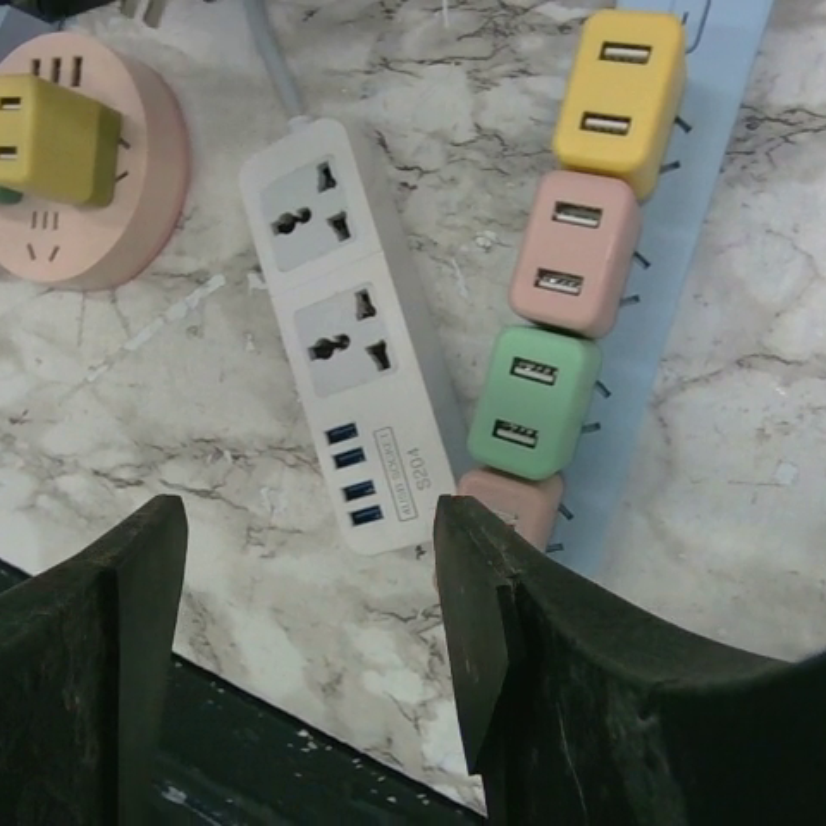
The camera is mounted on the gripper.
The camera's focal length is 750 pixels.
Q1. If the items were numbered upward starting from the bottom of the picture, which of the yellow plug near (50, 138) or the blue power strip near (665, 293) gets the smaller number?
A1. the blue power strip

Q2. If the camera rolled a half turn around its lens axis, which side of the image would the pink hub be on, left or right?
A2. right

Q3. Looking from the camera, on which side of the pink hub would you find the blue power strip near (665, 293), left or right?
A3. right

Q4. If the blue power strip near (665, 293) were pushed straight away from the white power strip near (351, 327), which way would it move from the camera's view, left or right?
A4. right

Q5. Does a band rising from the image's bottom edge touch the white power strip near (351, 327) before it touches the yellow plug near (50, 138)?
A5. yes

